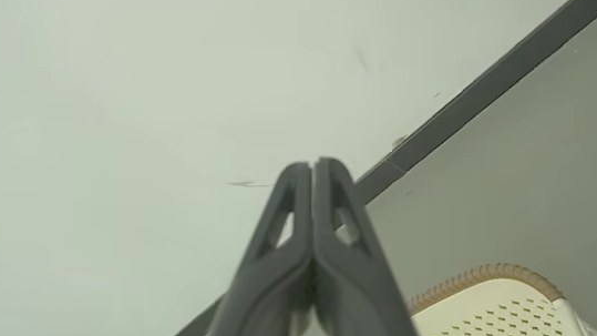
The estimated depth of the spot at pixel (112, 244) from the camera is 87.8 cm.
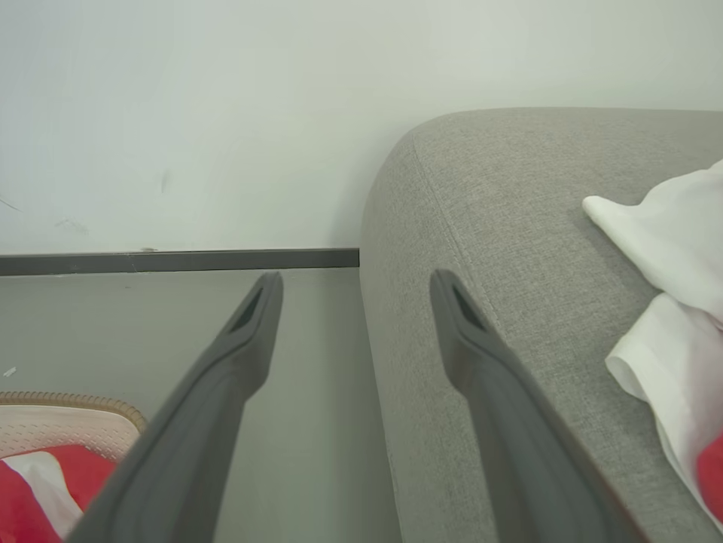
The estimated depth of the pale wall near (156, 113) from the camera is 44.2 cm.
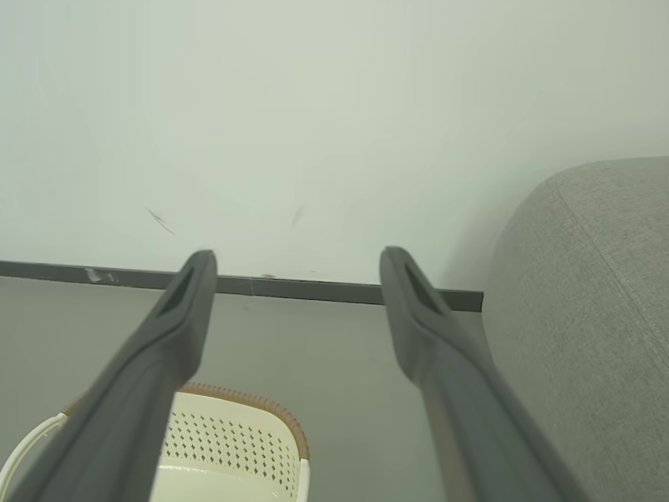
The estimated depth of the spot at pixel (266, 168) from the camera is 62.1 cm.
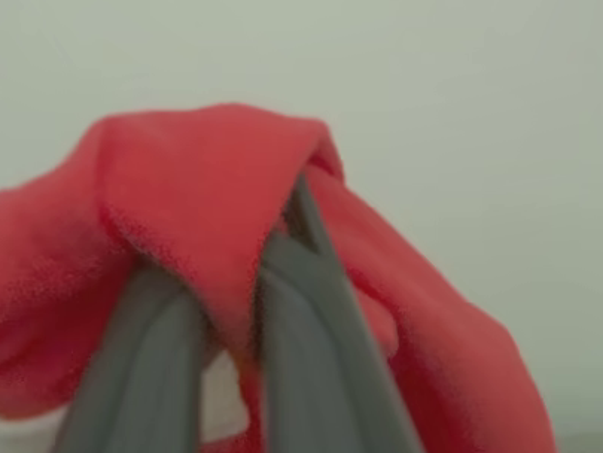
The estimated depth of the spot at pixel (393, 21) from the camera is 48.7 cm.
